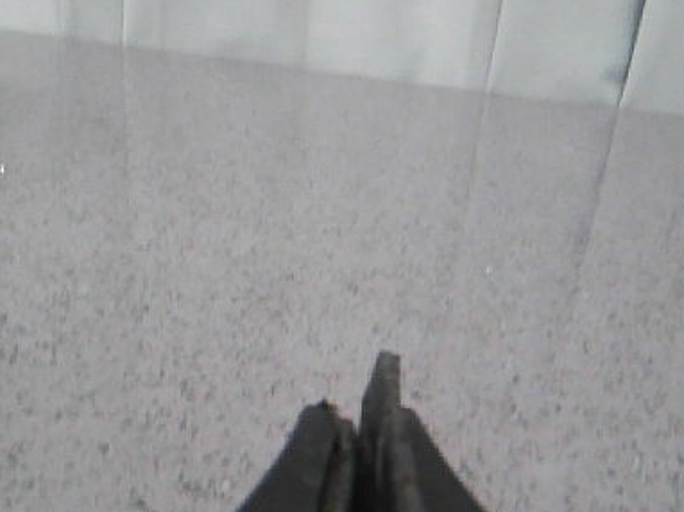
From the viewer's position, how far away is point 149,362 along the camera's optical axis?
0.30m

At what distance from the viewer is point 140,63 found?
0.72m

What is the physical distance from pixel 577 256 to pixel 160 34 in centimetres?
47.6

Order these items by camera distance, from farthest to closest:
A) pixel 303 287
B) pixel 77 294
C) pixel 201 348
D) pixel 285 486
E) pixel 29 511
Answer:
pixel 303 287, pixel 77 294, pixel 201 348, pixel 29 511, pixel 285 486

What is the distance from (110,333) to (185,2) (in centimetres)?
50.5

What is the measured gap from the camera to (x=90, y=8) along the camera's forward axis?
2.505 ft

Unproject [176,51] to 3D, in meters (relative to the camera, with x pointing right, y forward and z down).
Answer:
(-0.143, 0.771, -0.177)

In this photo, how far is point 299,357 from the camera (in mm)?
310

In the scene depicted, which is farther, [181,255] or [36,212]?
[36,212]

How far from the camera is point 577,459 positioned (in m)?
0.27

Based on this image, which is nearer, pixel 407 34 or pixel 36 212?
pixel 36 212

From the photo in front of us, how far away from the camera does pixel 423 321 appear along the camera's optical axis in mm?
344

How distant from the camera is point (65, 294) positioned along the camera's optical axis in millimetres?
338

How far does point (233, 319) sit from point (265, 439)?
0.08 metres

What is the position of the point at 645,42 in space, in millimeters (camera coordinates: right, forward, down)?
(253, 730, -178)

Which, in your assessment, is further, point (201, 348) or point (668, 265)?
point (668, 265)

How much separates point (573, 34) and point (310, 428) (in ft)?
2.25

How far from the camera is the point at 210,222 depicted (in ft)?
1.37

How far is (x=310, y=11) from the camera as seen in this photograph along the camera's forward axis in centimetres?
75.0

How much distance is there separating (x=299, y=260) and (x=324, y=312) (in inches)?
1.93

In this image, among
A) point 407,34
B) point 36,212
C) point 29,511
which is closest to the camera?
point 29,511

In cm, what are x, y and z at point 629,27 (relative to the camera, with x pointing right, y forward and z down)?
(23.9, 73.1, -19.0)

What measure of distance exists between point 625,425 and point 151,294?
18.2cm
